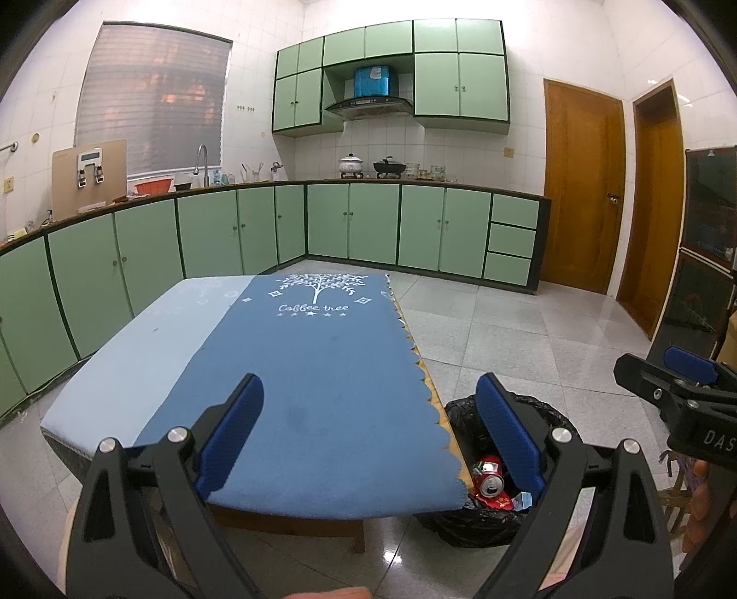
[request] How far is the spot at pixel 312,135 from me, looking through this camera, in m?
[reply] I'd estimate 2.81 meters.
[request] What is the distance between the camera and the spot at pixel 498,140, in m?
[reply] Estimated at 2.12 meters.
[request] What depth would a depth sensor at the camera report for the spot at pixel 211,89, in m?
[reply] Looks like 1.67 meters.
[request] Is the table at 295,392 nearer to the camera than the spot at pixel 350,205, or the other way round?
[reply] That would be the table at 295,392.
[request] Next: depth of the spot at pixel 397,123 minus depth of the spot at pixel 432,538. Use m.
[reply] About 1.92 meters further away.
